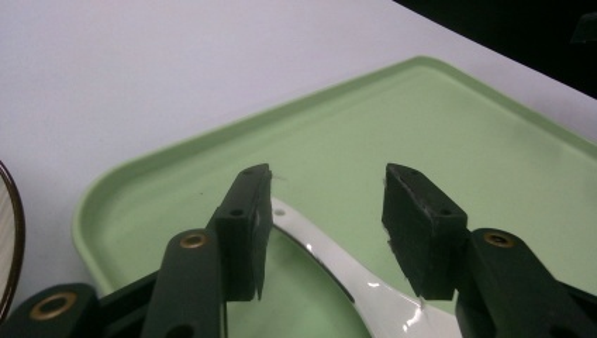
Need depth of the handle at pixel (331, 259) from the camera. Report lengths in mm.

Maybe 132 mm.

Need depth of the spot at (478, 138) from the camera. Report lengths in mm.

Maybe 270 mm.

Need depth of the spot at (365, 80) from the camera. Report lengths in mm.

Maybe 278 mm.

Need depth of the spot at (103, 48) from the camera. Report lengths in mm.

Maybe 226 mm.

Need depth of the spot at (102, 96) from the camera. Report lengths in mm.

Maybe 190 mm.

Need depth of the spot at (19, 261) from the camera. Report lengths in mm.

Maybe 96 mm.

